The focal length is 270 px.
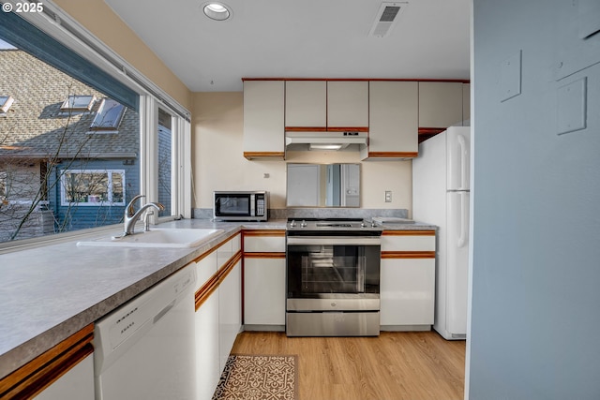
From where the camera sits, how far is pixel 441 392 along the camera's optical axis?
1666 millimetres

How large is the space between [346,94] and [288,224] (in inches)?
54.7

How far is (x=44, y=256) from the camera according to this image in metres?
1.06

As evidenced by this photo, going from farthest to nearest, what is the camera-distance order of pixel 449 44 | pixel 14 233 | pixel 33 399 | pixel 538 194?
pixel 449 44
pixel 14 233
pixel 538 194
pixel 33 399

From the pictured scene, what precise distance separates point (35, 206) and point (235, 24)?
5.15 feet

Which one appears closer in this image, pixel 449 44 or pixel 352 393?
pixel 352 393

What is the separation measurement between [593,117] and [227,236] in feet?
5.70

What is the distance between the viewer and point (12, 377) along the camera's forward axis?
1.42ft

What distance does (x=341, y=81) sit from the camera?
261 cm

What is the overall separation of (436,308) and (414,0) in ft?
7.82

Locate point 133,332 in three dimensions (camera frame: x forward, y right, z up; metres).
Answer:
(0.74, -0.46, -0.37)

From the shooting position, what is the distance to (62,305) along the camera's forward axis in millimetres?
596

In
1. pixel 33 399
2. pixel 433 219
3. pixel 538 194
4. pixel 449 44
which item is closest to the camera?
pixel 33 399

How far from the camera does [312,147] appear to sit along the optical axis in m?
2.83

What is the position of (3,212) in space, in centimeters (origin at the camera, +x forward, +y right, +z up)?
(113, -126, -5)

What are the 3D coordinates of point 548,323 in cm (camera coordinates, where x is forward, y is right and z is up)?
(75, 70, -35)

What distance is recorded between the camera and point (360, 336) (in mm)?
2314

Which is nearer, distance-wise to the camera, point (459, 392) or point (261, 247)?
point (459, 392)

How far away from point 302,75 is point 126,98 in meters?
1.49

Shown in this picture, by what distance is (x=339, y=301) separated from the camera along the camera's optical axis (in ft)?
7.53

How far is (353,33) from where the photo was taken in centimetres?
191

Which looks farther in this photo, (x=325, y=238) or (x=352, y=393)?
(x=325, y=238)

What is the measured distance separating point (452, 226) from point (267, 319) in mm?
1773
